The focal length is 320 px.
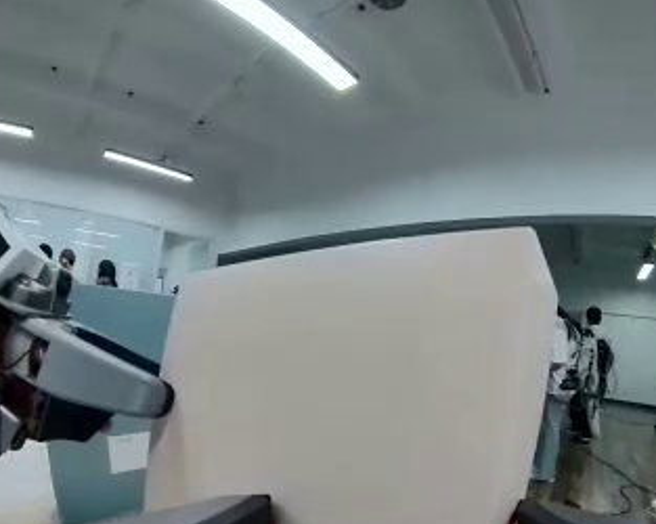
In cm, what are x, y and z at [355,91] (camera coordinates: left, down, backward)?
(-24.1, -187.3, -345.1)

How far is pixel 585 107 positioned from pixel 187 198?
5.586m

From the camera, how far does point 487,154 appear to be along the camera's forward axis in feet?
8.694

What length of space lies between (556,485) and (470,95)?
11.674 ft

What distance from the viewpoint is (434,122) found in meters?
3.116

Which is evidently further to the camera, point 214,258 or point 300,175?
point 214,258

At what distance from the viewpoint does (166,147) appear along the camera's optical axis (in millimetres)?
5075

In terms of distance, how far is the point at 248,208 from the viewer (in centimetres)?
541.0

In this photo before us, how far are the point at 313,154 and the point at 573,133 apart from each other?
3.117 m

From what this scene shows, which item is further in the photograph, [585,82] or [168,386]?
[585,82]

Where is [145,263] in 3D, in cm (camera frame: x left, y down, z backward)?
(298.2, -9.1, -511.7)

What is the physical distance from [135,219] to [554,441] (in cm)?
608.3

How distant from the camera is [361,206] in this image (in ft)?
11.767

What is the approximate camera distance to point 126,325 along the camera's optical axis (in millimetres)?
407

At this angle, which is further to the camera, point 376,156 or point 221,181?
point 221,181

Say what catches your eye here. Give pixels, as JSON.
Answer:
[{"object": "beige box", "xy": [365, 445]}]

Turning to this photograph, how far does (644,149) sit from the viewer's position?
5.639 feet

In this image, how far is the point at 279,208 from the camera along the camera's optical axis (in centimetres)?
475.4
